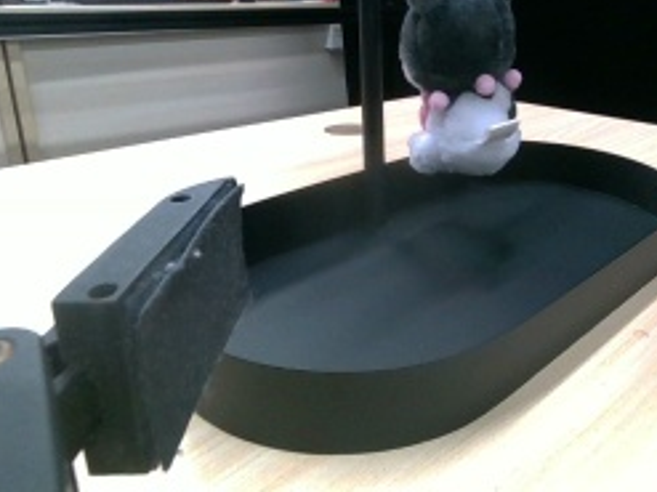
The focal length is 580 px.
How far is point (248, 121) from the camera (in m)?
1.509
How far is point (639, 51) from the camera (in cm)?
86.4
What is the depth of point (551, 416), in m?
0.192
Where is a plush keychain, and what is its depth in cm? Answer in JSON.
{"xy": [458, 30], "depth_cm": 28.1}
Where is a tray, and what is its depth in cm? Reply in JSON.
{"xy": [432, 280], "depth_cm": 27.7}
